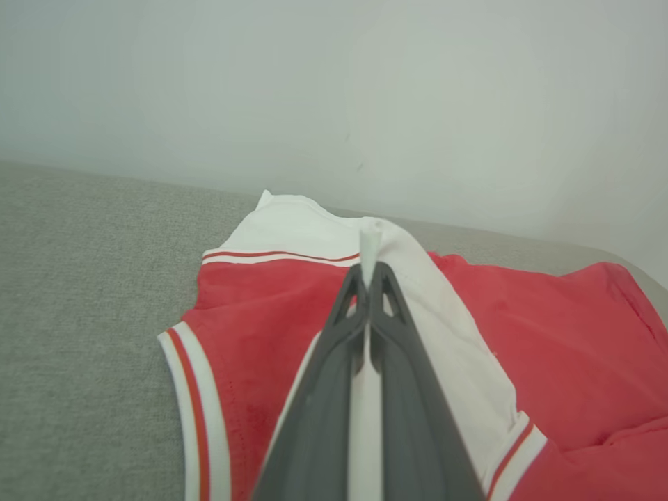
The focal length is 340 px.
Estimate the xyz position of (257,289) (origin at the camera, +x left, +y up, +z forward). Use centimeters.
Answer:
(4.7, -2.4, 21.3)

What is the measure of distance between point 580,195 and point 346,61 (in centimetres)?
51.5

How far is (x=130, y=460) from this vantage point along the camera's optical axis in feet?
0.425

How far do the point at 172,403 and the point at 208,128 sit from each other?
0.361 metres

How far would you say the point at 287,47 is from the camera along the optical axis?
39.2 cm

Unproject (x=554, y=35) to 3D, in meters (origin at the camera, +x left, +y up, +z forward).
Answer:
(-0.291, 0.286, 0.428)

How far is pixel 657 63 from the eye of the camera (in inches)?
18.67

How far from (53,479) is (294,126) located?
40.9cm

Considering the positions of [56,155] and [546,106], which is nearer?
[56,155]

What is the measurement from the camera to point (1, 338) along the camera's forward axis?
0.151 metres

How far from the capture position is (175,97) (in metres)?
0.403

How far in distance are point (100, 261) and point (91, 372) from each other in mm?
74

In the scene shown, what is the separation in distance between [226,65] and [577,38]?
0.456 metres

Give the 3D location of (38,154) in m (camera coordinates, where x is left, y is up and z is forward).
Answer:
(0.339, 0.110, 0.412)

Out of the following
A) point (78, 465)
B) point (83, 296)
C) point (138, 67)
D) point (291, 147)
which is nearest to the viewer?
point (78, 465)

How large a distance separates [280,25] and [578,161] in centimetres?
52.7

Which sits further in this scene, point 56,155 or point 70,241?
point 56,155

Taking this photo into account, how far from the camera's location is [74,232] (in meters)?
0.214

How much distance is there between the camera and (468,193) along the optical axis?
0.564 meters

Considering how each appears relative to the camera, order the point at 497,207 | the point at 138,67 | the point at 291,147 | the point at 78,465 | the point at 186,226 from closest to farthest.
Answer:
the point at 78,465, the point at 186,226, the point at 138,67, the point at 291,147, the point at 497,207

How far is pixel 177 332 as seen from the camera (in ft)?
0.562

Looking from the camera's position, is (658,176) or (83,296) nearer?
(83,296)

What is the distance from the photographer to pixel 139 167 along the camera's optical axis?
0.443 metres
